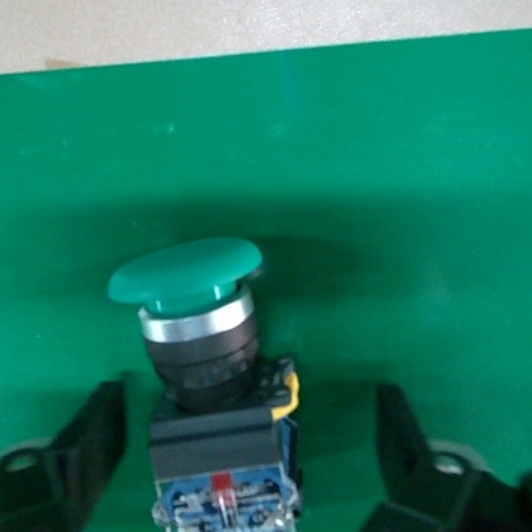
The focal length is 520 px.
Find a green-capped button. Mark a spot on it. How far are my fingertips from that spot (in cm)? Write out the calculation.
Where the fingertips would meet: at (255, 405), depth ~ 16.4 cm
Green-capped button: at (183, 280), depth ~ 12.7 cm
Forward = object depth - fingertip depth = 12.7 - 16.4 = -3.7 cm
Right of the fingertips ~ -1.5 cm
Down from the fingertips ~ -4.4 cm
Total distance = sqrt(forward**2 + right**2 + down**2) = sqrt((-3.7)**2 + (-1.5)**2 + (-4.4)**2) = 5.9 cm
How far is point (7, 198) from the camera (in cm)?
14.6
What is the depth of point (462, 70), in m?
0.136
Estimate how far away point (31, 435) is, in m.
0.156
